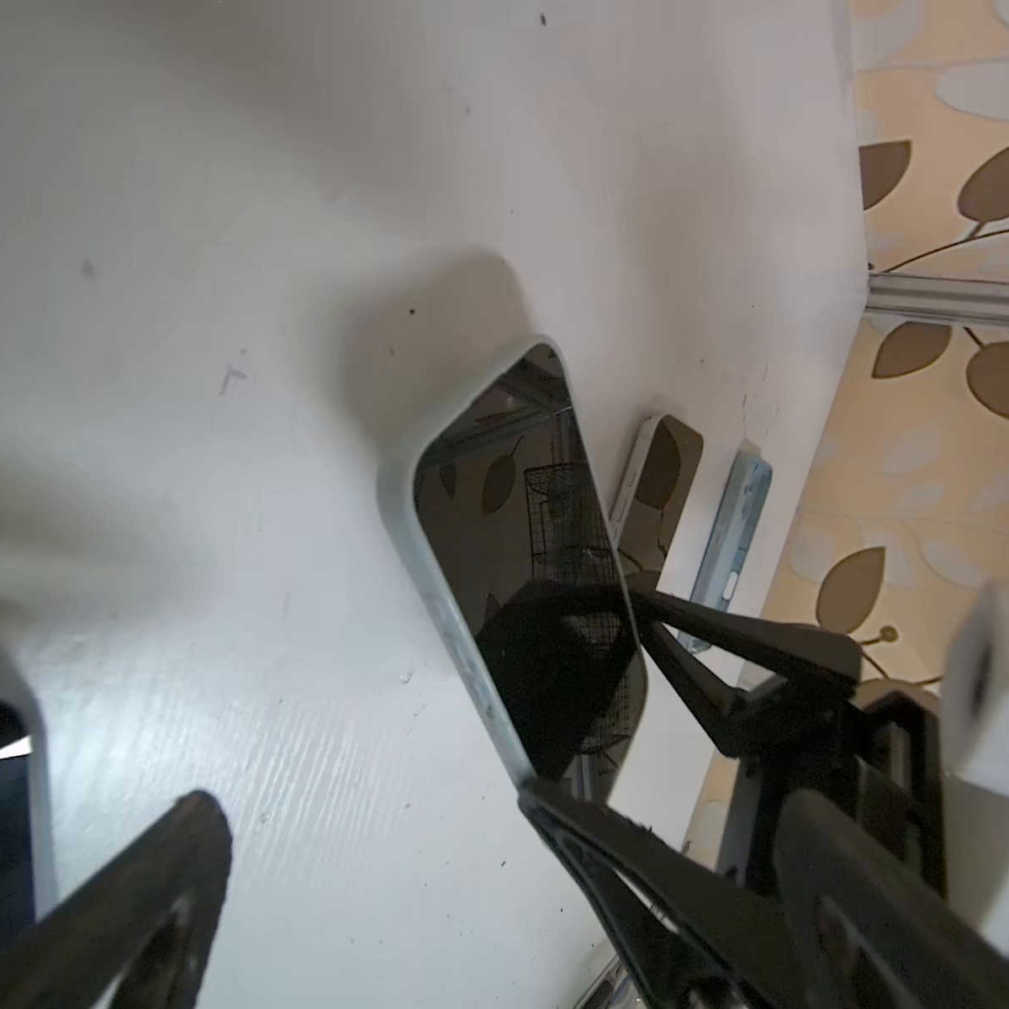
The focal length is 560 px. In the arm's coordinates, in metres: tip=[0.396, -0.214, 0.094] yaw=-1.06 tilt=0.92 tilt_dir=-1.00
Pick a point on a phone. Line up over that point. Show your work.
Phone: at (487, 488)
Spot straight below the gripper: (249, 648)
Offset right in the picture ≈ 0.047 m
Offset up in the picture ≈ 0.033 m
Picture right, in the arm's axes = (cos(yaw), sin(yaw)) = (cos(-1.06), sin(-1.06)) = (0.489, -0.872)
Picture up, in the arm's axes = (-sin(yaw), cos(yaw)) = (0.872, 0.489)
Move = offset right × picture right + offset up × picture up = 0.047 × (0.489, -0.872) + 0.033 × (0.872, 0.489) = (0.052, -0.025) m
Target = tip + move = (0.396, -0.214) + (0.052, -0.025) = (0.448, -0.239) m
Distance to move = √(0.052² + (-0.025)²) = 0.058 m
Lined up already (within 0.02 m)? 0.058 ≥ 0.02, so no
